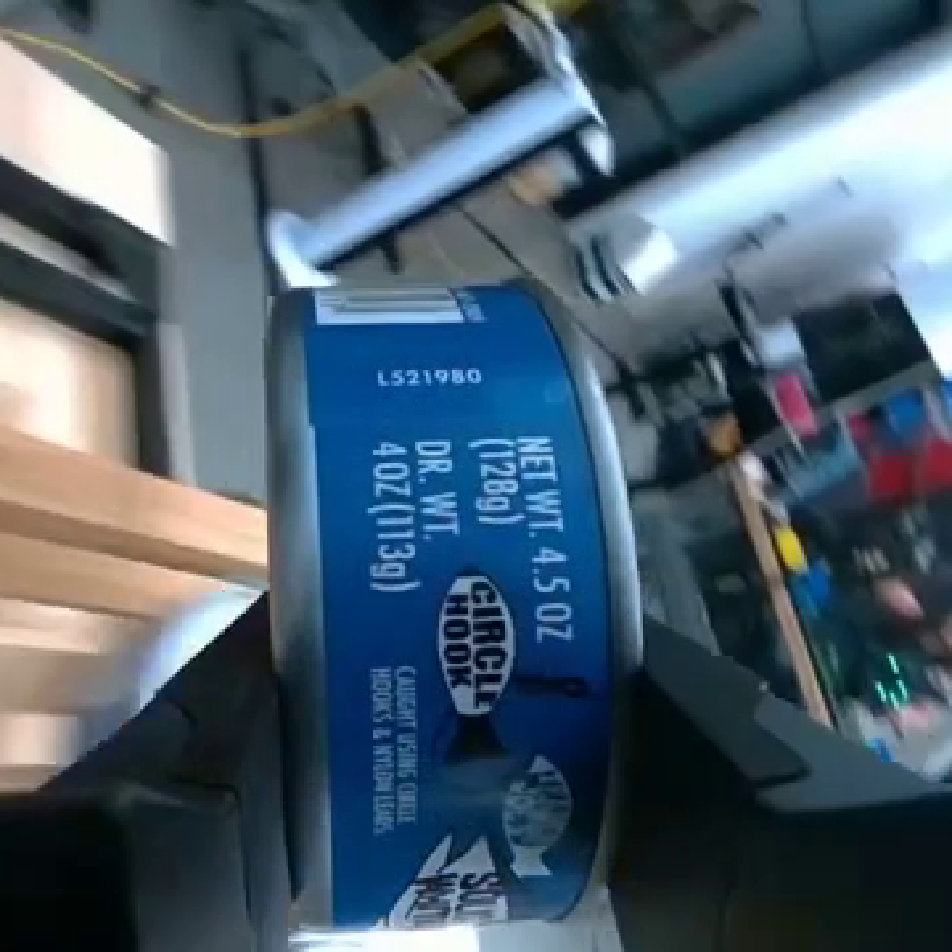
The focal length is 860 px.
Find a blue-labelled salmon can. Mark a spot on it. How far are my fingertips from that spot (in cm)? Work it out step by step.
Where the fingertips would meet: at (450, 623), depth ≈ 10.9 cm
Blue-labelled salmon can: at (453, 591), depth ≈ 7.8 cm
Forward = object depth − fingertip depth = 7.8 − 10.9 = -3.1 cm
Right of the fingertips ≈ -0.3 cm
Down from the fingertips ≈ -0.8 cm
Straight-line distance = √(forward² + right² + down²) = √((-3.1)² + (-0.3)² + (-0.8)²) = 3.2 cm
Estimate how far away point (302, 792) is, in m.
0.08
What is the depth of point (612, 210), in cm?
489.2
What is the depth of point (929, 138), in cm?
423.5
